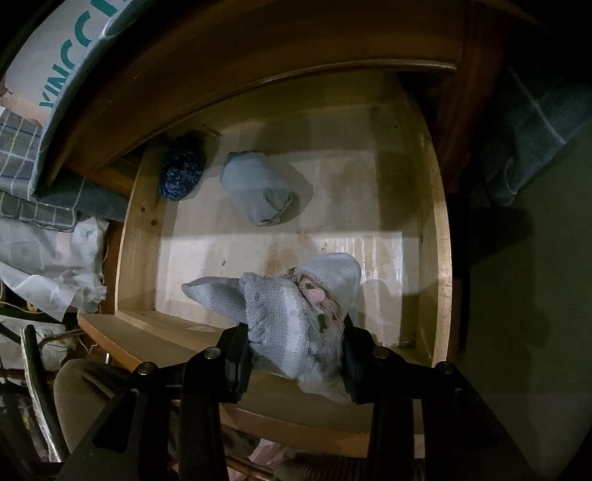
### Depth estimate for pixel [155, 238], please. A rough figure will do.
Roughly 12 in from the viewpoint.

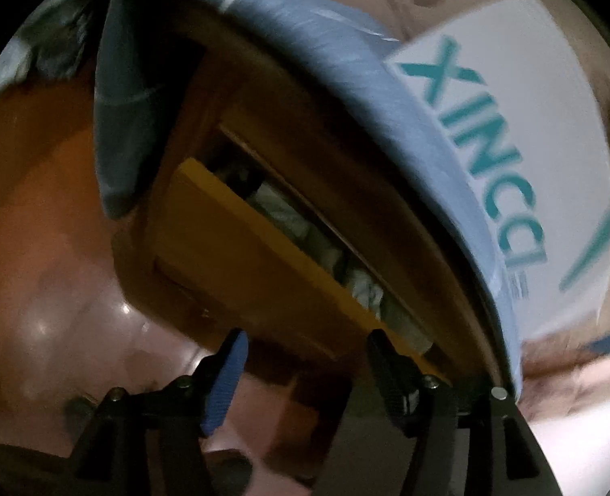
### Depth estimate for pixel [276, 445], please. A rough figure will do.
Roughly 18 in from the viewpoint.

